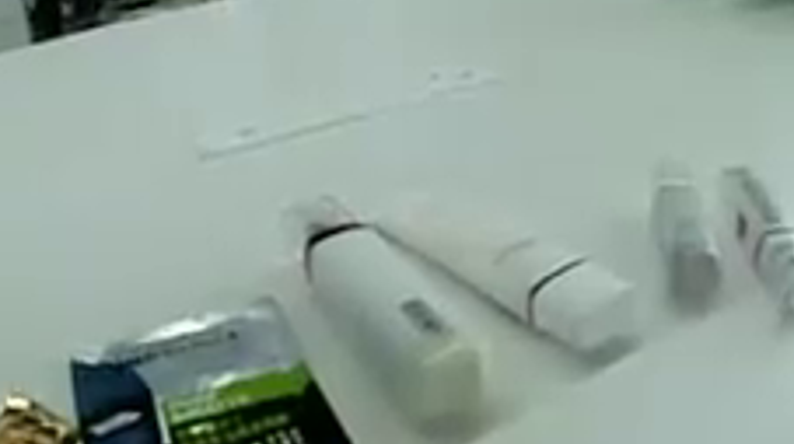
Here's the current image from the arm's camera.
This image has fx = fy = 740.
Operator: To end up at the white tube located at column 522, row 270, should the white bottle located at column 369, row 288 be nudged left or right?
Robot: right
Operator: Quick check: is the white bottle less than 10 cm wide? (yes/no)
Robot: yes
